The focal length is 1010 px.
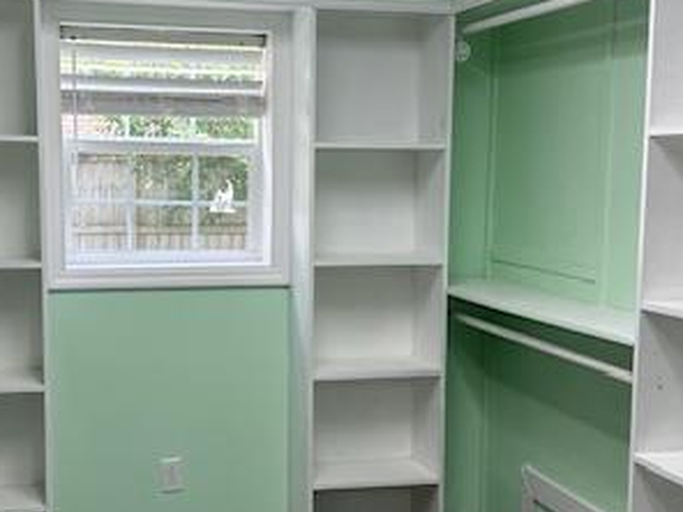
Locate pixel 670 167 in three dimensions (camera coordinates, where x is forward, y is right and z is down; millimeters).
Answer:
(2616, 831, -224)

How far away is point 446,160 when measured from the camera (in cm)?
374

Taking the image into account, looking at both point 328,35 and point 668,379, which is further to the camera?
point 328,35

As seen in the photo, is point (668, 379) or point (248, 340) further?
point (248, 340)

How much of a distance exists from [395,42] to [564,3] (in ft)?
3.50

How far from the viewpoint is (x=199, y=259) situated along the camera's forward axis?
12.7 ft

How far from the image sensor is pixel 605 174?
336cm

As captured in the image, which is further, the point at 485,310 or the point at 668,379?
the point at 485,310

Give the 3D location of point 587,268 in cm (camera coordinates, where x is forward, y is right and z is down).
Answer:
(345, 83, 4)

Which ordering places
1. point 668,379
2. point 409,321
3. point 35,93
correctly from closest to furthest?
point 668,379, point 35,93, point 409,321

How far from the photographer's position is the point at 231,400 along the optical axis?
3.85 meters

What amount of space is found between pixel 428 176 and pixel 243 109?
29.6 inches

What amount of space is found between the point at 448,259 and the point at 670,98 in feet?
5.10

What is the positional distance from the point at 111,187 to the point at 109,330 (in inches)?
21.2

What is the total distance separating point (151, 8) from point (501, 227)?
1.59 metres

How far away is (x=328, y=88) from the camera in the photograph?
3900 millimetres

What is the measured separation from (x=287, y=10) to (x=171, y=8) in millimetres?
419

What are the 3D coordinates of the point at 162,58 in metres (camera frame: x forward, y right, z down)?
(3.75, -0.67, -0.74)

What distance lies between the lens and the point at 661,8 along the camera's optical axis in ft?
8.39

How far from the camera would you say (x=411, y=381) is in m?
4.04

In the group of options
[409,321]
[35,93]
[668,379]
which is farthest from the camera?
[409,321]

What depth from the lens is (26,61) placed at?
353 centimetres

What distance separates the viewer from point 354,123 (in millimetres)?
3956
